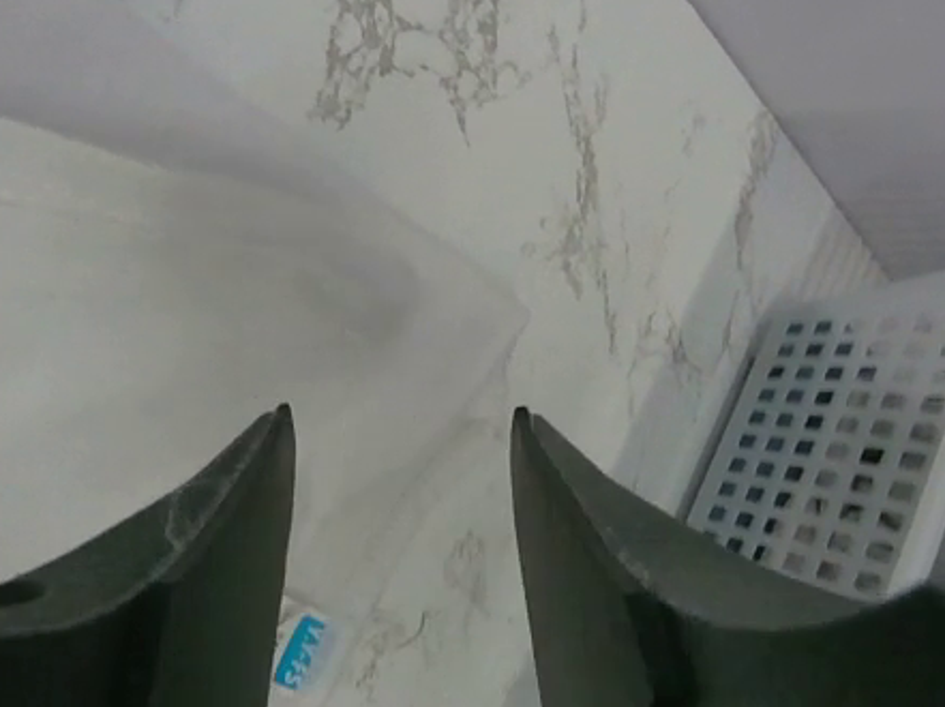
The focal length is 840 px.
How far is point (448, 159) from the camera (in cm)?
26.6
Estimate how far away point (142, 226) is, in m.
0.21
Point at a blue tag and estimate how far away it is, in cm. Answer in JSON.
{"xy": [296, 660], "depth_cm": 24.8}
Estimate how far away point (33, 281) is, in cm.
20.1
